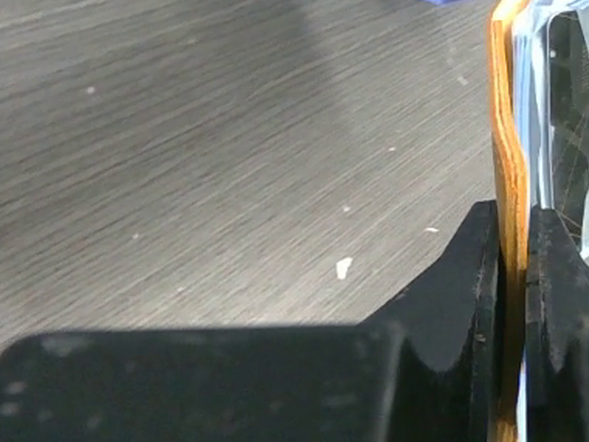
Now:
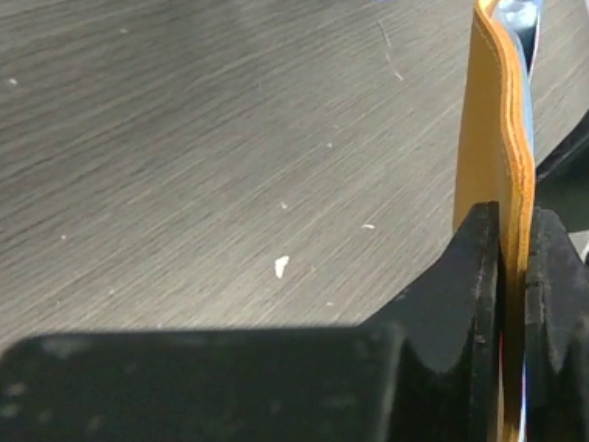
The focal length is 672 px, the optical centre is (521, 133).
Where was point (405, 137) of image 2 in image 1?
[468, 141]
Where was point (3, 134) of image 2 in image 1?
[81, 139]
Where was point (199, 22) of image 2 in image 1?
[263, 31]
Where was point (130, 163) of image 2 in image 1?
[198, 167]
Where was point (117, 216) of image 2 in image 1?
[185, 217]
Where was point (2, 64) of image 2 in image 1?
[80, 74]
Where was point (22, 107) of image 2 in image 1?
[98, 114]
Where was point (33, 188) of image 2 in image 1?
[108, 190]
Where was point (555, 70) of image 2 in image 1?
out of view
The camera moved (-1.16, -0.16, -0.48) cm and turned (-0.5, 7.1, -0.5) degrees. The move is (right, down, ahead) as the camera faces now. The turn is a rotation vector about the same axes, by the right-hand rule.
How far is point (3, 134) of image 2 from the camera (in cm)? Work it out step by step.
Match in image 1: (81, 139)
Lens distortion: too large to triangulate
Depth by eye ≈ 21.0 cm
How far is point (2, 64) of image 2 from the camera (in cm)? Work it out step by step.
Match in image 1: (80, 74)
Lens distortion: too large to triangulate
Depth by eye ≈ 21.1 cm
